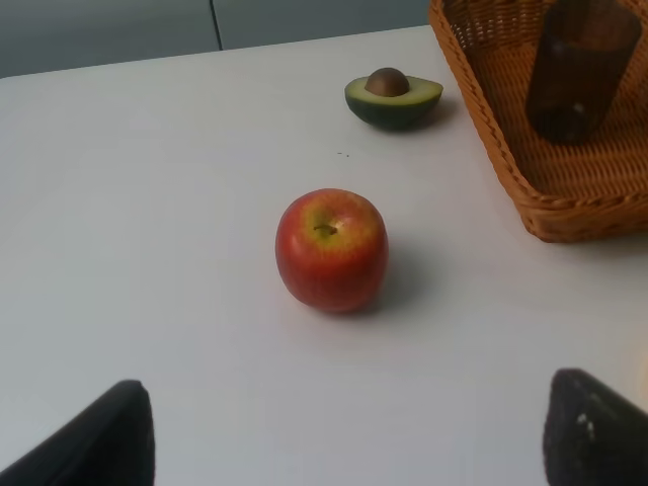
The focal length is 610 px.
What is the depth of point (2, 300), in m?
0.45
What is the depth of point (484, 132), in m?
0.46
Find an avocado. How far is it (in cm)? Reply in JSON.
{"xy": [394, 98], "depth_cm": 52.7}
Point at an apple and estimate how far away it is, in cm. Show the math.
Position in the image: (332, 249)
Edge pixels: (332, 188), (332, 312)
Apparent span = 312 - 188 = 124 px
True span ≈ 8.4 cm
Depth = focal length * true span / apparent span = 610 * 8.4 / 124 = 41.3 cm
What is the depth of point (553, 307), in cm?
43.3
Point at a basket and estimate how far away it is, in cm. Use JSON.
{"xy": [506, 151], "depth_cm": 43.7}
